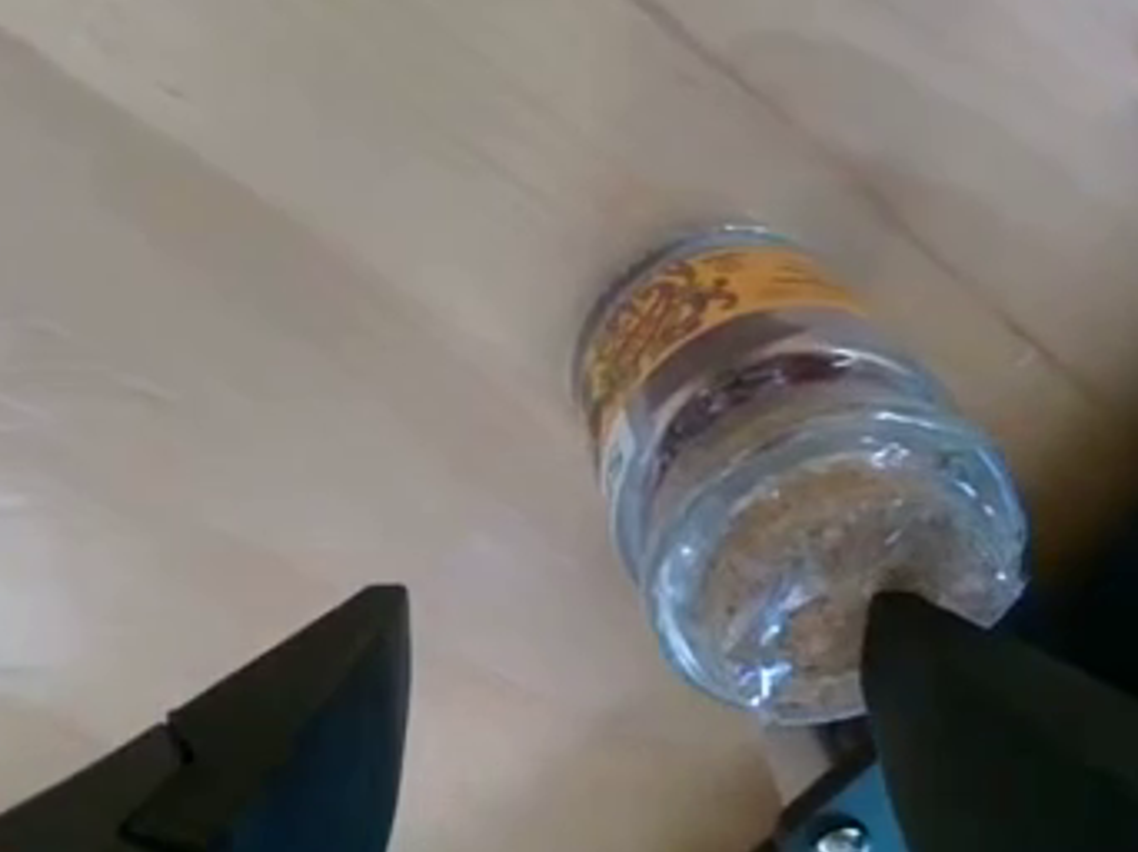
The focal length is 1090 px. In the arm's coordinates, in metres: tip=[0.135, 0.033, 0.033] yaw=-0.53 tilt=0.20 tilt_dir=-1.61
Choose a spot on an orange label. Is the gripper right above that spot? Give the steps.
Orange label: pixel (733, 281)
Where the gripper would land: (647, 614)
Gap right in the image ≈ 0.015 m
Gap up in the image ≈ 0.022 m
Image right, in the arm's axes = (cos(yaw), sin(yaw)) = (cos(-0.53), sin(-0.53)) = (0.863, -0.506)
Image up, in the arm's axes = (-sin(yaw), cos(yaw)) = (0.506, 0.863)
Move = gap right × image right + gap up × image up = 0.015 × (0.863, -0.506) + 0.022 × (0.506, 0.863) = (0.024, 0.011) m
New position = tip + move = (0.135, 0.033) + (0.024, 0.011) = (0.159, 0.044) m
Length of the move = √(0.024² + 0.011²) = 0.026 m
Lined up (within 0.02 m)? 0.026 ≥ 0.02, so no
